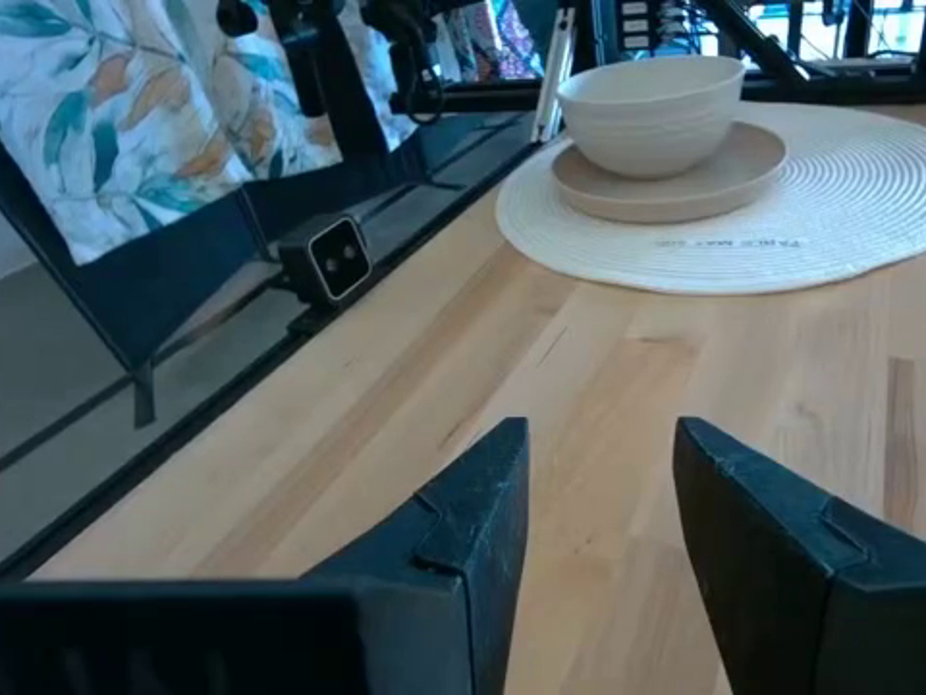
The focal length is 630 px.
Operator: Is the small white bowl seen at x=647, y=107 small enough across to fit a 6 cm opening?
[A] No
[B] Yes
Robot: A
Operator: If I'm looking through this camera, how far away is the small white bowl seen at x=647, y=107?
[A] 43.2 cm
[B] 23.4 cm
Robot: A
